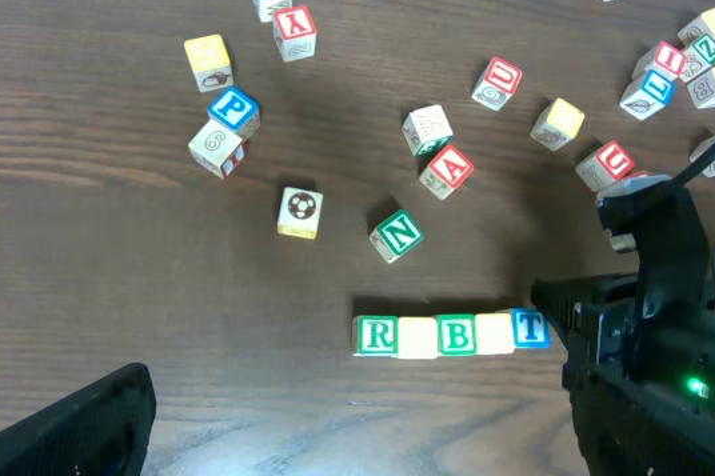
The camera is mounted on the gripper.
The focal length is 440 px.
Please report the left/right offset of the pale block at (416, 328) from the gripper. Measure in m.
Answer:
0.044 m to the right
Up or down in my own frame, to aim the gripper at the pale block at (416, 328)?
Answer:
down
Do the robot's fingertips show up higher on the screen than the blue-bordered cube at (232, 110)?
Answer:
no
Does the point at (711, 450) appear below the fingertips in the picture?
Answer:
yes
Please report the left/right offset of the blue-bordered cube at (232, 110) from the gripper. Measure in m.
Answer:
0.099 m to the left
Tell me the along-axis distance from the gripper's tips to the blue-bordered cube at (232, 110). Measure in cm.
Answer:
27.8 cm
